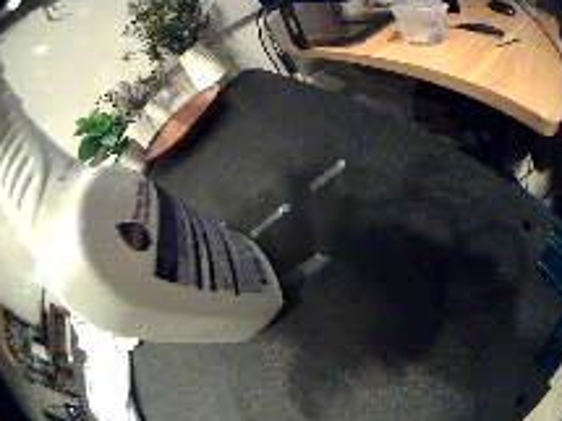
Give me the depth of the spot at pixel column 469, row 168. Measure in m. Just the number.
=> 0.114
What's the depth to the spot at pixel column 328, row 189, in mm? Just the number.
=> 178
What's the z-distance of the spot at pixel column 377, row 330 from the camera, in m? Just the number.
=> 0.107
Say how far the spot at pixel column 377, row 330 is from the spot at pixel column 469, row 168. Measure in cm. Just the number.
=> 14.6
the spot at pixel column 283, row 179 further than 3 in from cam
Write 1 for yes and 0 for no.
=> 1
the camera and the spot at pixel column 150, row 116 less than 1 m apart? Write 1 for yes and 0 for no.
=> 1
